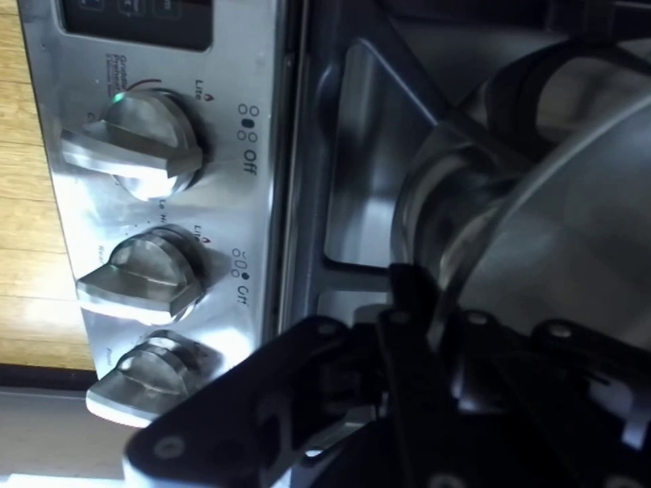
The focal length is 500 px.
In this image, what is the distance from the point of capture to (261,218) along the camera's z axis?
10.02 inches

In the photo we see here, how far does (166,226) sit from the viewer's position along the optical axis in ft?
0.88

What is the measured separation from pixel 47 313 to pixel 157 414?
48.78 inches

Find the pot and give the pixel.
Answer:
(613, 224)

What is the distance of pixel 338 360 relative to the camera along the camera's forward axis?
116 millimetres

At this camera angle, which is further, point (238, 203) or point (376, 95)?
point (238, 203)

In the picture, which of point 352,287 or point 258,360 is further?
point 352,287

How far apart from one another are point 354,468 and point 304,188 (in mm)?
165

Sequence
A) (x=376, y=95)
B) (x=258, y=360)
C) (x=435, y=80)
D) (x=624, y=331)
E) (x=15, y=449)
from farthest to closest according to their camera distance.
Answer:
(x=15, y=449)
(x=435, y=80)
(x=376, y=95)
(x=624, y=331)
(x=258, y=360)

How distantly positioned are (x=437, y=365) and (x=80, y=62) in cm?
22.6

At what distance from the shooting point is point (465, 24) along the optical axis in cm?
22.9

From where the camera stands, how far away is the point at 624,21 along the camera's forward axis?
8.63 inches

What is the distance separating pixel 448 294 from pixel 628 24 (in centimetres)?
16.9

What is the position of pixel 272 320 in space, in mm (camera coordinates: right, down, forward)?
(-31, 45, 290)

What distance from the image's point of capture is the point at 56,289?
1.32 meters

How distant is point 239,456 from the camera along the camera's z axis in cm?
8.6

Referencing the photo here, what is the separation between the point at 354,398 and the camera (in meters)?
0.12

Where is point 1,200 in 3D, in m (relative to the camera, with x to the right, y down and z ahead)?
(-0.797, -0.106, 1.213)
